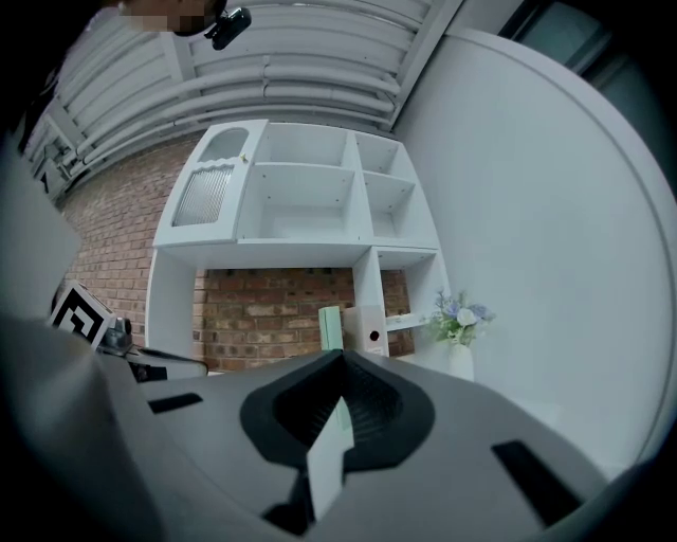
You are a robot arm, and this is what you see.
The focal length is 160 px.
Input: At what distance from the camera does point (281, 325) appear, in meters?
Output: Estimated at 0.648 meters.
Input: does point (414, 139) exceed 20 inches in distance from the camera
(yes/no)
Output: yes
